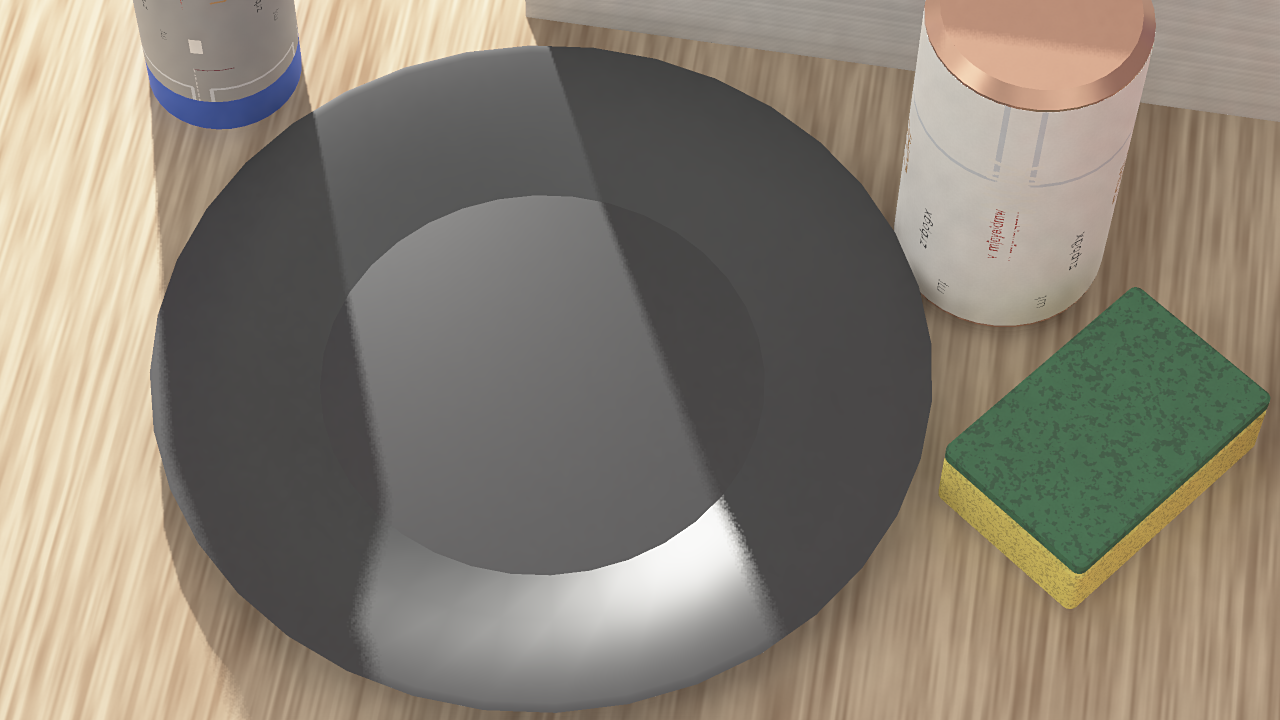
Can you tell how far the plate at [541, 379] is from the camera, in cm?
approximately 97.8 centimeters
How far into the scene is the surface at [1200, 135], counting from the camera, in cm?
approximately 103.4 centimeters
What's the length of the vector from the sponge at [1102, 446] to the can at [1018, 150], in cm?
approximately 9.4 centimeters
From the viewpoint of this shot, is the can at [1018, 150] under 200 centimeters away? (yes/no)
yes
Can you measure the plate at [541, 379] to the surface at [647, 693], in cm?
approximately 11.7 centimeters
So how far away from us is the sponge at [1102, 446] in this picture, in cm?
approximately 93.9 centimeters
What is the depth value of the surface at [386, 216], in cm?
approximately 100.6 centimeters
